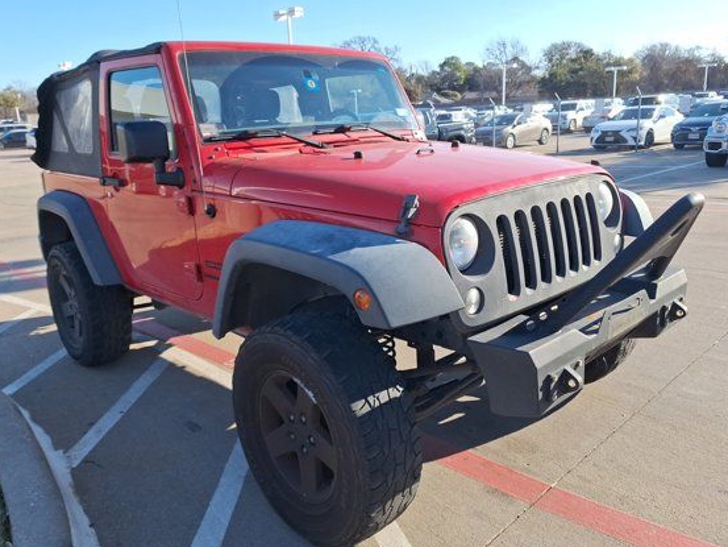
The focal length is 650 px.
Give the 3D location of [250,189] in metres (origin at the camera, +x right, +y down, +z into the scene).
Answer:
(-0.53, -0.40, 3.03)

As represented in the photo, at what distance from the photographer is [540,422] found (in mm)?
3710

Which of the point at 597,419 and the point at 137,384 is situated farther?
the point at 137,384

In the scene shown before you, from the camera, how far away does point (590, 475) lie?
3153 mm

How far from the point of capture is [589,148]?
22.1m

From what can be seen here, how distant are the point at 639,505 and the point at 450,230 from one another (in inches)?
62.1

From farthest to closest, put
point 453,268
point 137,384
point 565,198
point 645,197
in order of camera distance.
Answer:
point 645,197 > point 137,384 > point 565,198 > point 453,268

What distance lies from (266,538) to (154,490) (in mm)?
745

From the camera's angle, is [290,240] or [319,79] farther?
[319,79]

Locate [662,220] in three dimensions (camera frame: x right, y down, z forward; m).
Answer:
(1.08, -0.19, 2.31)

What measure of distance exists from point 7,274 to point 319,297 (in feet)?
21.7

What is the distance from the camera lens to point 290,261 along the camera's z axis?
2.55m

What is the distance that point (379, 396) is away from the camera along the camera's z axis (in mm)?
2412

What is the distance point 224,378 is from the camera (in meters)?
4.53

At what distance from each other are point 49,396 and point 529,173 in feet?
11.6

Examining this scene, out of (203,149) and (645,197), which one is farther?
(645,197)

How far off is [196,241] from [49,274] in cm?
213

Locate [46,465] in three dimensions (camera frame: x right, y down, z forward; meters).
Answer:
(-1.64, 0.99, 3.37)

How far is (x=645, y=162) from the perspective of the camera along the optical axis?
54.1 feet

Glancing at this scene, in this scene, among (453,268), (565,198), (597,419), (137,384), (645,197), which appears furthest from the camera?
(645,197)

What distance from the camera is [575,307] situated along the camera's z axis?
2.43 m

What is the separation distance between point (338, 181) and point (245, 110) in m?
1.03

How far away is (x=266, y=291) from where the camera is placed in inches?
124
